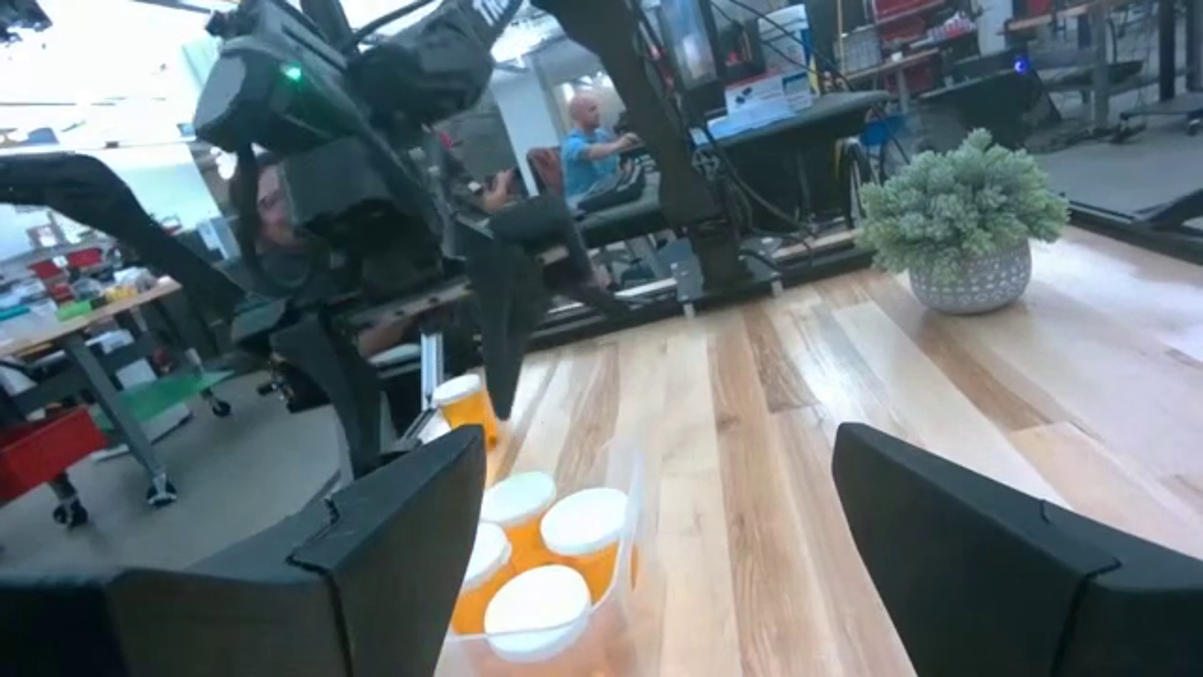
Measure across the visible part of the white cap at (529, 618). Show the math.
Physical span ≈ 4.4 cm
Edges: (489, 639), (586, 590)
Span in pixels = √((586 - 489)² + (639 - 590)²) = 109 px
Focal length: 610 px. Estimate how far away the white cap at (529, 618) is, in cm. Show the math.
Distance = focal length · physical span / span in pixels = 610 · 4.4 / 109 = 24.6 cm
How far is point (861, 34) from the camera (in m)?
4.234
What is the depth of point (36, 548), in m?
2.966
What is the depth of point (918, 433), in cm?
39.8
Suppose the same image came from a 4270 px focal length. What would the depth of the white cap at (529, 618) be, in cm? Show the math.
Distance = focal length · physical span / span in pixels = 4270 · 4.4 / 109 = 172.4 cm
